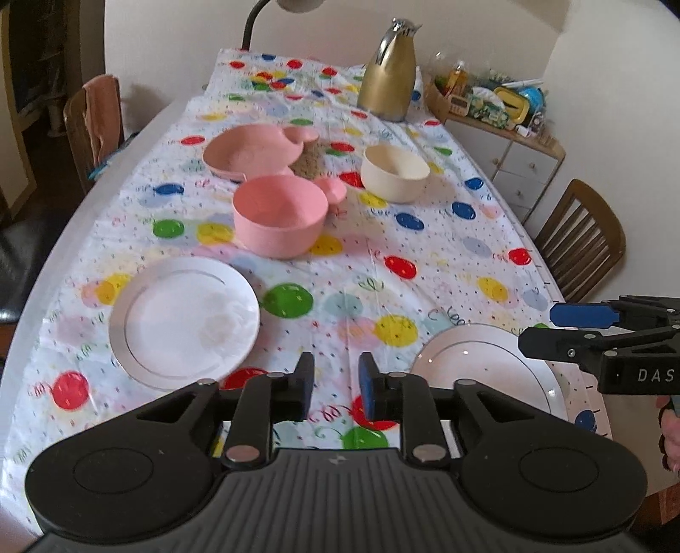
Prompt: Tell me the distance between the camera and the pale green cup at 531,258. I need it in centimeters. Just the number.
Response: No pale green cup in view.

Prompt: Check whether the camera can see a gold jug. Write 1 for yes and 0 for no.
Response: 1

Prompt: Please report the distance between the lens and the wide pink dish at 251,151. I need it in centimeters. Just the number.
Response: 51

